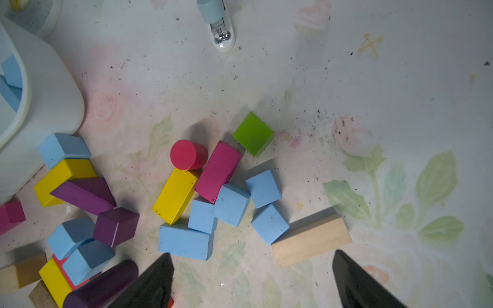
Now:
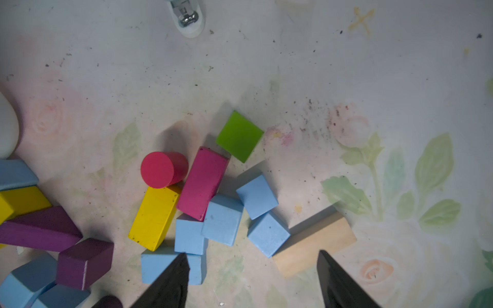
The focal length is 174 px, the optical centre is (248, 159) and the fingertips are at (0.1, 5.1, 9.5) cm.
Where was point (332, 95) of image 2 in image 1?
[340, 107]
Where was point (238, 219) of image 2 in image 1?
[245, 205]
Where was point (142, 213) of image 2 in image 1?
[166, 190]
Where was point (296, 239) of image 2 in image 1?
[294, 232]
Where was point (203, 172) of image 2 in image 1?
[219, 162]
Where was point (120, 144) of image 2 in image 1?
[156, 132]
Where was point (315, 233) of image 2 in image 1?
[312, 229]
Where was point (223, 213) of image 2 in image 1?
[232, 198]
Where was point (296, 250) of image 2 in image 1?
[293, 242]
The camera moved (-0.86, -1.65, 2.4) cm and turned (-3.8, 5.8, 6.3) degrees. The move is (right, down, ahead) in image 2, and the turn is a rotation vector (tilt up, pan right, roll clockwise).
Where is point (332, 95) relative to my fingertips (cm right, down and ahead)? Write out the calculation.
In image 1: (340, 107)
Lens distortion: small
Corrected for the turn = (340, 107) rotated by (3.8, -5.8, -6.3) degrees = (314, 88)
Parallax in x = 314 − 332 = -18 px
Pixels from centre = 314 − 248 = 66 px
Depth = (focal length × move right − pixels from centre × move ahead) / parallax = (174 × (-0.86) − 66 × 2.4) / (-18) = (-149.64 − 158.4) / (-18) = -308.04 / (-18) = 17.1 cm
Right of the camera ≈ 8.3 cm
Down from the camera ≈ -5.9 cm
From the fingertips = (right, down, depth) − fingertips = (8.3, -5.9, 17.1) − (0.1, 5.1, 9.5) = (8.2, -11.0, 7.6) cm
Would closing now pinch that exact spot? no
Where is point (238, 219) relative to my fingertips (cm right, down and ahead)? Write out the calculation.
In image 1: (245, 205)
Lens distortion: small
Corrected for the turn = (245, 205) rotated by (3.8, -5.8, -6.3) degrees = (232, 194)
Parallax in y = 194 − 219 = -25 px
Pixels from centre = 194 − 159 = 35 px
Depth = (focal length × move down − pixels from centre × move ahead) / parallax = (174 × (-1.65) − 35 × 2.4) / (-25) = (-287.1 − 84) / (-25) = -371.1 / (-25) = 14.8 cm
Right of the camera ≈ -0.9 cm
Down from the camera ≈ 4.7 cm
From the fingertips = (right, down, depth) − fingertips = (-0.9, 4.7, 14.8) − (0.1, 5.1, 9.5) = (-1.0, -0.4, 5.3) cm
Would closing now pinch that exact spot? no
